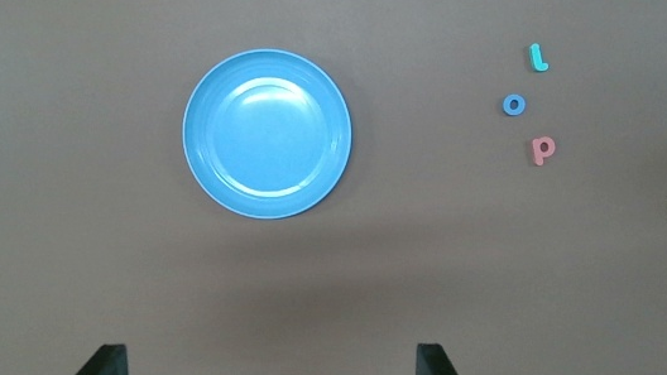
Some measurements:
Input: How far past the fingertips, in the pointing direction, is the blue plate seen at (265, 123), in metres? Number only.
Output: 0.429
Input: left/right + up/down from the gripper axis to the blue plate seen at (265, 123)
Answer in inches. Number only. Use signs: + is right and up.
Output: (-1.4, 3.2)
